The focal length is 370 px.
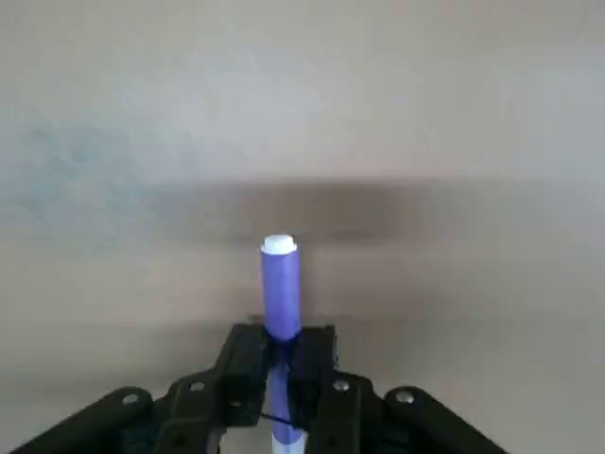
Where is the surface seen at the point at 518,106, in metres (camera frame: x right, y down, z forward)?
(0.098, -0.057, 0.166)

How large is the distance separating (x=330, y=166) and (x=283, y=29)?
64 mm

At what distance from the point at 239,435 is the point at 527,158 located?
0.20 m

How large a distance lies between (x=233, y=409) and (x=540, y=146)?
0.564ft

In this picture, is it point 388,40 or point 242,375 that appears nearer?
point 242,375

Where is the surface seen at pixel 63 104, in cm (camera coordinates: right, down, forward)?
(-11.1, -5.8, 16.6)

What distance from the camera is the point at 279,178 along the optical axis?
17.2cm

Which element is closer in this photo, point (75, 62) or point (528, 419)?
point (75, 62)

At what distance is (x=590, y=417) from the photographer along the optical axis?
19.4 cm

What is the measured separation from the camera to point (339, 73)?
164 mm

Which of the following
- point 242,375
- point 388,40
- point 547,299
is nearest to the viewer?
point 242,375

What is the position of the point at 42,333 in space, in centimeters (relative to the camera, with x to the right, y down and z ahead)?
(-13.5, 5.3, 18.6)

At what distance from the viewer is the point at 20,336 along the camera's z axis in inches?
7.33

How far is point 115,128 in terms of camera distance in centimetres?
16.8

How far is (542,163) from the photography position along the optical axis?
0.560 feet

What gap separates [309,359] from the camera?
121 mm

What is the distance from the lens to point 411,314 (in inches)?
7.24

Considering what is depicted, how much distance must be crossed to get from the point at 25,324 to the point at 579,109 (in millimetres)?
289

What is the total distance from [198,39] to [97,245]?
0.11 meters

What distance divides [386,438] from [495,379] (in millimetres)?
126

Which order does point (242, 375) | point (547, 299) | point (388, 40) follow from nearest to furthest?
point (242, 375), point (388, 40), point (547, 299)

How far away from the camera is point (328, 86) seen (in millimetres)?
165
